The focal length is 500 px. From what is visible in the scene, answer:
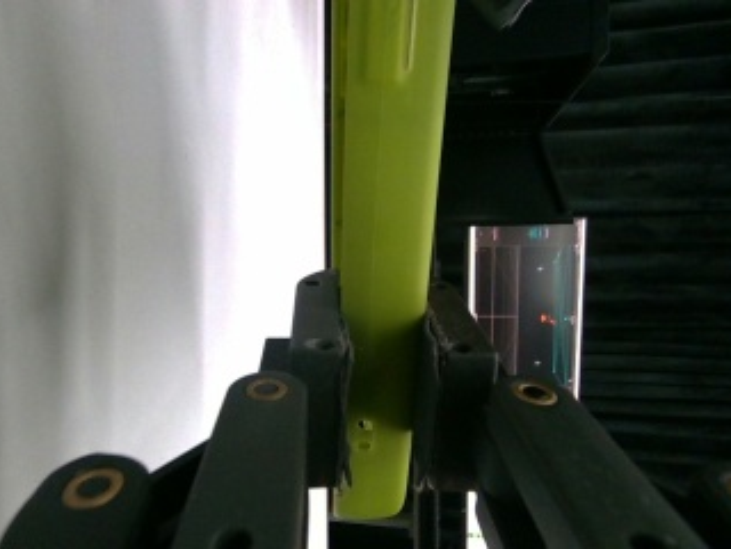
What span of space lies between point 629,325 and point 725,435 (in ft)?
1.76

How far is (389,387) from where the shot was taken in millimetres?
89

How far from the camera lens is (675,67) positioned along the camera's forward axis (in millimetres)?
1691

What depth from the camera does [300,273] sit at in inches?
14.66

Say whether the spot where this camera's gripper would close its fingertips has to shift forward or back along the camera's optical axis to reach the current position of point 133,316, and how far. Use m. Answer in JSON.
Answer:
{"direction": "forward", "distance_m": 0.049}

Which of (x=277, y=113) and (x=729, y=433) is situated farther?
(x=729, y=433)

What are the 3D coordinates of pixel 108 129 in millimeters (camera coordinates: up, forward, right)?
(45, 148, -80)

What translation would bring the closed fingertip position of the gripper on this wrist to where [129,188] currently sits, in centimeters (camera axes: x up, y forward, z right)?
(3.5, 4.6, -7.8)

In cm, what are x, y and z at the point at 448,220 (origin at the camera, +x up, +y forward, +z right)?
(13.9, 131.4, 21.3)

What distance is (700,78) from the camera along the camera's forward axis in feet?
5.56

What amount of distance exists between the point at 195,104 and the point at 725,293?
208.7cm

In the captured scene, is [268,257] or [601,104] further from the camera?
[601,104]

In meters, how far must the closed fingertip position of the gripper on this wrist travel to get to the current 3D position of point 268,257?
0.20

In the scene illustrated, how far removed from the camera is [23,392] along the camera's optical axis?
0.12 m

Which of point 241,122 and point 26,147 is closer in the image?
point 26,147

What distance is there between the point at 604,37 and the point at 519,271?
0.55 metres

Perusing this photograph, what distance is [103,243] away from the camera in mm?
146

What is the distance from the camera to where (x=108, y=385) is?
14.9cm

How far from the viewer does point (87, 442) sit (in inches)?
5.49

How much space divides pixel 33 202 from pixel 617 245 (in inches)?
76.49

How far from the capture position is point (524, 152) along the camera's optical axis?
145.4 cm

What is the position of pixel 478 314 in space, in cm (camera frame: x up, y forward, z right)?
(-10.5, 133.1, 29.2)

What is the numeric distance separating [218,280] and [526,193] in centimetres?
126.0

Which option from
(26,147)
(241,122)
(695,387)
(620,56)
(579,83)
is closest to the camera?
(26,147)

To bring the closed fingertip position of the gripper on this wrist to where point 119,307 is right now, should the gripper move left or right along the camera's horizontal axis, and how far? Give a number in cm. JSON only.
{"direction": "left", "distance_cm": 7.9}

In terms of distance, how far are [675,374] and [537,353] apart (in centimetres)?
86.1

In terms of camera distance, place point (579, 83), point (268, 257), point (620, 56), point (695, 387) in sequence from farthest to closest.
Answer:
1. point (695, 387)
2. point (620, 56)
3. point (579, 83)
4. point (268, 257)
